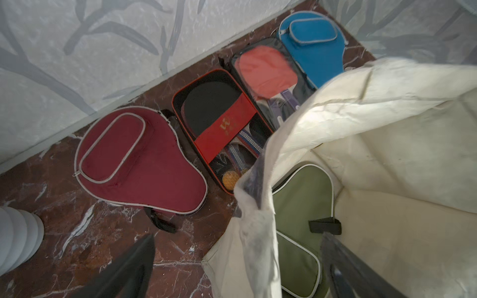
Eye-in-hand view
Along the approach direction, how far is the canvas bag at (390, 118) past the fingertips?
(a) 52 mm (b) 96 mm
b
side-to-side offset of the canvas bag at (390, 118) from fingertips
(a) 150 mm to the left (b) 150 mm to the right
b
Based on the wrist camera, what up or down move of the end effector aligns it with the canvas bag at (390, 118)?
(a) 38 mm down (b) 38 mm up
b
